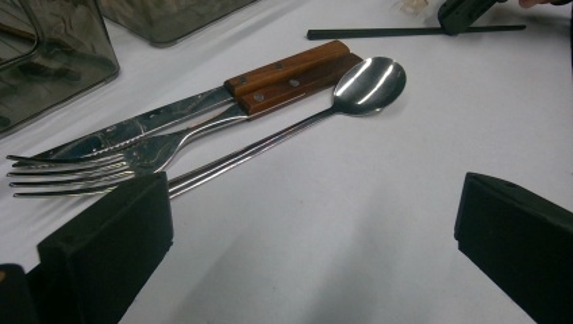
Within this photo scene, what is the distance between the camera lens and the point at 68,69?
0.153m

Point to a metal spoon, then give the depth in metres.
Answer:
(368, 84), 0.186 metres

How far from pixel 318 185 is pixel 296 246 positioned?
0.035 meters

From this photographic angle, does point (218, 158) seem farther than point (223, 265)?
Yes

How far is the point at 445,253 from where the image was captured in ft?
0.446

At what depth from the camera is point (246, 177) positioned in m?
0.148

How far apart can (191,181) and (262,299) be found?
64mm

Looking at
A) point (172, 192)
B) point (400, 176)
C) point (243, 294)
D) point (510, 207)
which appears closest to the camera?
point (510, 207)

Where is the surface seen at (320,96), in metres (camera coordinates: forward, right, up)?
(0.192, 0.022, 0.043)

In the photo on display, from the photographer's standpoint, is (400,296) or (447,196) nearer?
(400,296)

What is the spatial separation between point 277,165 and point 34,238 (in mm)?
107

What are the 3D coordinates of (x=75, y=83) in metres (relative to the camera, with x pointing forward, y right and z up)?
(0.160, -0.116, 0.044)

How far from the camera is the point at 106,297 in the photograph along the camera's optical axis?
0.060 metres

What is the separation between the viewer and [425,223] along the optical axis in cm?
14.5

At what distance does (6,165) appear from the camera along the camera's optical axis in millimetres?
135

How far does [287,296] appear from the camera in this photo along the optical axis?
11.6 cm

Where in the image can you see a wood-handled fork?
[81, 173]

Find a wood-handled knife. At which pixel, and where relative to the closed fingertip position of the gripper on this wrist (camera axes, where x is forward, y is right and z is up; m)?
(168, 118), offset (0.047, -0.074, 0.032)

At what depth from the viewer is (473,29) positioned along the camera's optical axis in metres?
0.282

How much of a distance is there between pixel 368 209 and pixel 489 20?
28.5 centimetres
